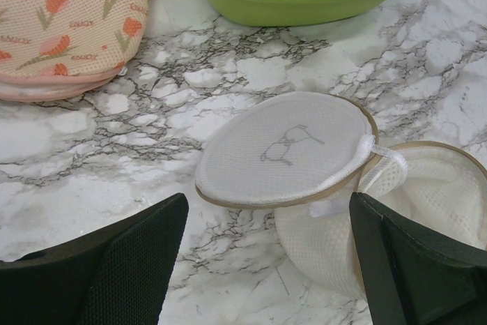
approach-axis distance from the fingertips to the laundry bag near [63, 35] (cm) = 19.1
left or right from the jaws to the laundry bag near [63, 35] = left
